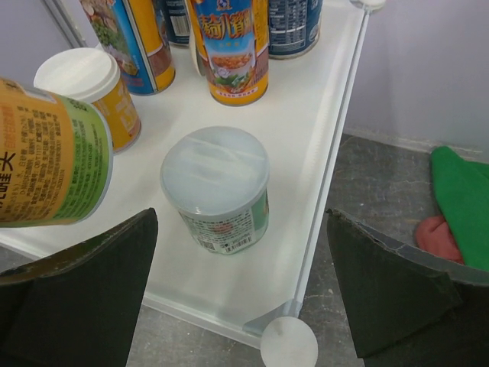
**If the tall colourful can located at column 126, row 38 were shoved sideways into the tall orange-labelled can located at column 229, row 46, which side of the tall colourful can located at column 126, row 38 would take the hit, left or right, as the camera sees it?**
Right

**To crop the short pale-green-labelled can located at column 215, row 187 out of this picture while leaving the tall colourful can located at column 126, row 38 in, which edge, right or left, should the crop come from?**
Right

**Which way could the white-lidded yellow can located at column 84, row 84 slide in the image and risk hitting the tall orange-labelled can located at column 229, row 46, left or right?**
Right

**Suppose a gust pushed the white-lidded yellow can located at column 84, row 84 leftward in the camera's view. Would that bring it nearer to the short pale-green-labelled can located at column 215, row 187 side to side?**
No

